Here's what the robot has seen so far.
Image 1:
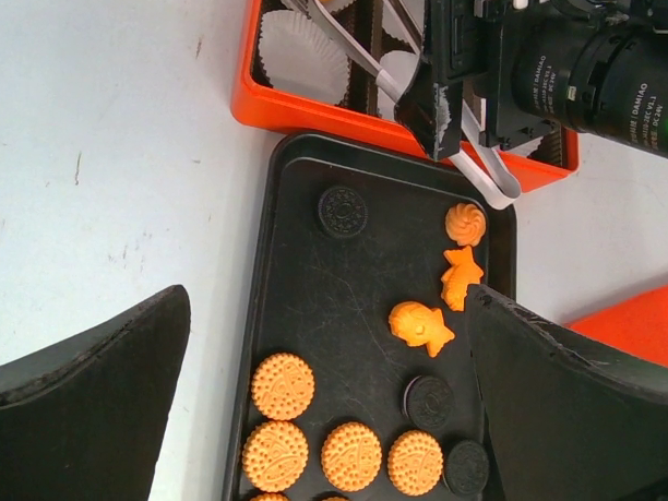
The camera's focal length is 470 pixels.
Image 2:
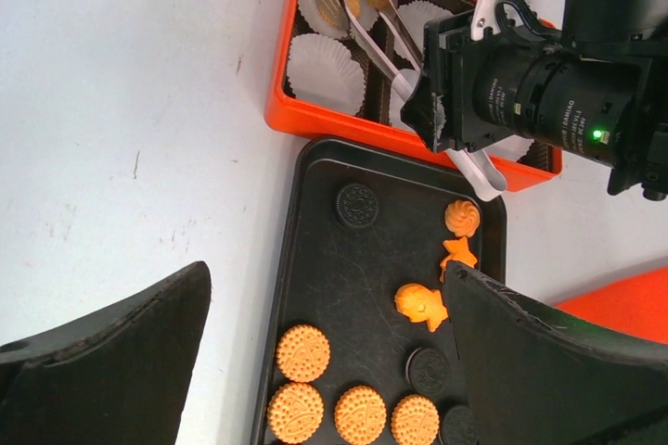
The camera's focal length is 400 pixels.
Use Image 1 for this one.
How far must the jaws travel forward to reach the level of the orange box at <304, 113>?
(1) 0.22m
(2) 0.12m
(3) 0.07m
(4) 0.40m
(1)

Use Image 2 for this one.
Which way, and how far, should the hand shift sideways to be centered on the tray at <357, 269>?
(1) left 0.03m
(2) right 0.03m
(2)

